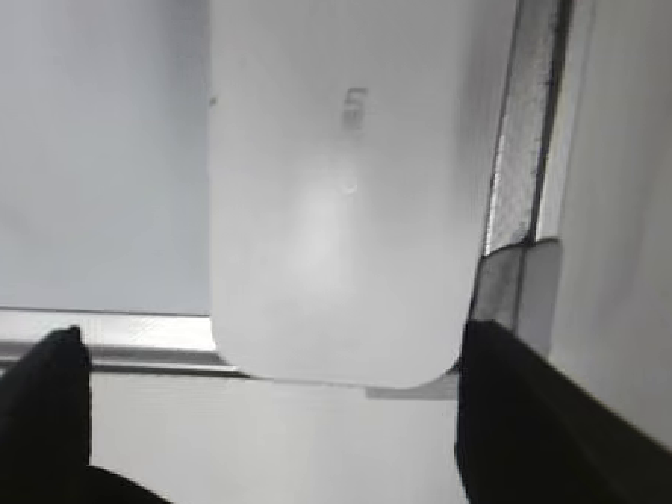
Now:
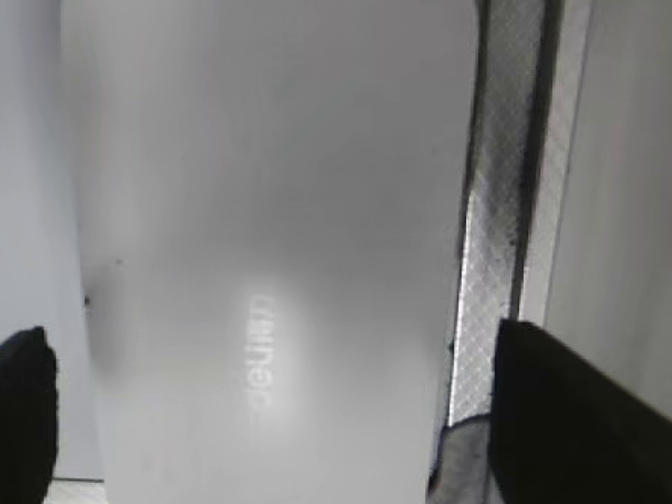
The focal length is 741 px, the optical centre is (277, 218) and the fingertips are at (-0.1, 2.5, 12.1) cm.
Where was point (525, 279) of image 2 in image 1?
[556, 118]
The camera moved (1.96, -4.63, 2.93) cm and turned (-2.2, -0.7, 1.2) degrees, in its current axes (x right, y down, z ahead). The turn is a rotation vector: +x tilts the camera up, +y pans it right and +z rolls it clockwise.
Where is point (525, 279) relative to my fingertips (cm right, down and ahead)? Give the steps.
In image 1: (556, 118)
Lens distortion: small
Without the rotation = (556, 118) rotated by (2.2, 0.7, -1.2) degrees = (566, 82)
Shift in y = 82 - 279 = -197 px
Pixels from centre = 82 - 218 = -136 px
Depth = (focal length × move down - pixels from centre × move ahead) / shift = (741 × (-4.63) - (-136) × 2.93) / (-197) = (-3430.83 - (-398.48)) / (-197) = -3032.35 / (-197) = 15.4 cm
Right of the camera = (x - centre x) × depth / focal length = (525 - 277) × 15.4 / 741 = 5.2 cm
Down from the camera = (y - centre y) × depth / focal length = (279 - 218) × 15.4 / 741 = 1.3 cm
From the fingertips = (right, down, depth) - fingertips = (5.2, 1.3, 15.4) - (-0.1, 2.5, 12.1) = (5.3, -1.2, 3.3) cm
Between the fingers? no
